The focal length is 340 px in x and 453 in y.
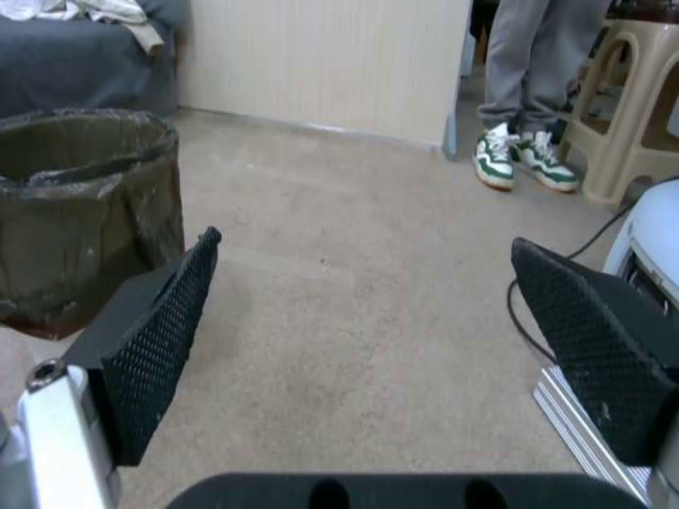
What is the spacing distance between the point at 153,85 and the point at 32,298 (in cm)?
107.7

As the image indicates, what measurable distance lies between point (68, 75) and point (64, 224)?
2.674ft

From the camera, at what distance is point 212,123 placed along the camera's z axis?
140.0 cm

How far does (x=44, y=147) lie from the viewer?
0.511 meters

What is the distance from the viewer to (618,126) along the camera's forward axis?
1049 mm

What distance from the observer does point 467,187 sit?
1.121 metres

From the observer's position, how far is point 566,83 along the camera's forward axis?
1121 mm

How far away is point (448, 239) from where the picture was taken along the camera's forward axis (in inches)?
33.87

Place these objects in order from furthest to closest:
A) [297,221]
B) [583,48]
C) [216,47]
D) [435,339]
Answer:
[216,47] → [583,48] → [297,221] → [435,339]

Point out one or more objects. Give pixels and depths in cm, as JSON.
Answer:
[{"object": "trash can", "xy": [78, 213], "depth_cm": 38.1}]

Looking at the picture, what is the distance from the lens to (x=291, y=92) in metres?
1.419

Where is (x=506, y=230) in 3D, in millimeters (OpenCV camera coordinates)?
(445, -50, 925)

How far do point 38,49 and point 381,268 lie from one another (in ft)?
3.167

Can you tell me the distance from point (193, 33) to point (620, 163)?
156.2cm

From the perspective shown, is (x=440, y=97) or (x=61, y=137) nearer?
(x=61, y=137)

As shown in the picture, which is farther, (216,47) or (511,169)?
(216,47)

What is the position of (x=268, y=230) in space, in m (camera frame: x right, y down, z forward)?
(-0.170, -0.043, 0.822)

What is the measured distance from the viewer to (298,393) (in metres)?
0.492
